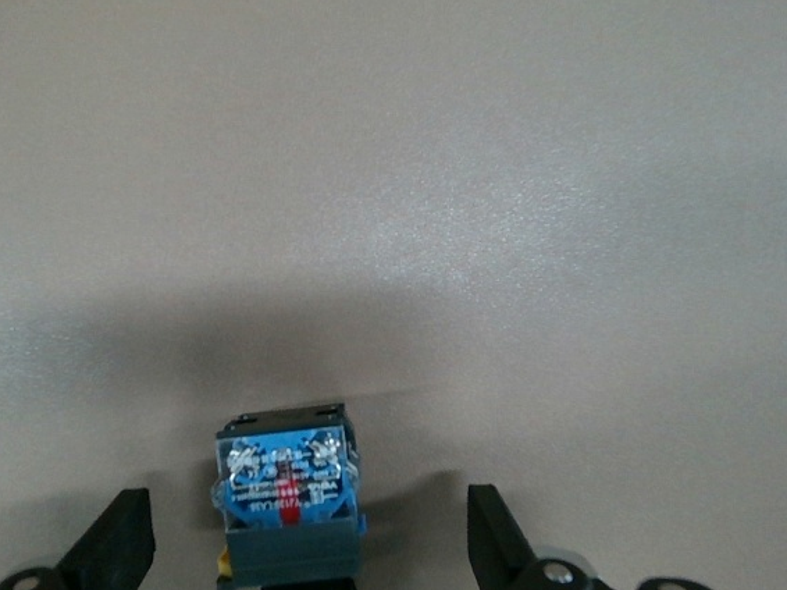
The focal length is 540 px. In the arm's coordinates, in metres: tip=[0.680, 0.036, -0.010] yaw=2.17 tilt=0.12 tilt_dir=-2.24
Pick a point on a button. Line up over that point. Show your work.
Button: pixel (288, 498)
Spot straight below the gripper: (310, 496)
Error right in the picture ≈ -0.003 m
Error up in the picture ≈ 0.010 m
Picture right, in the arm's axes = (cos(yaw), sin(yaw)) = (cos(2.17), sin(2.17)) = (-0.564, 0.826)
Picture up, in the arm's axes = (-sin(yaw), cos(yaw)) = (-0.826, -0.564)
Move = error right · picture right + error up · picture up = -0.003 · (-0.564, 0.826) + 0.010 · (-0.826, -0.564) = (-0.007, -0.008) m
Goal = tip + move = (0.680, 0.036) + (-0.007, -0.008) = (0.673, 0.028) m
Length of the move = √((-0.007)² + (-0.008)²) = 0.011 m
Lined up before the move (within 0.02 m)? 0.011 < 0.02, so yes
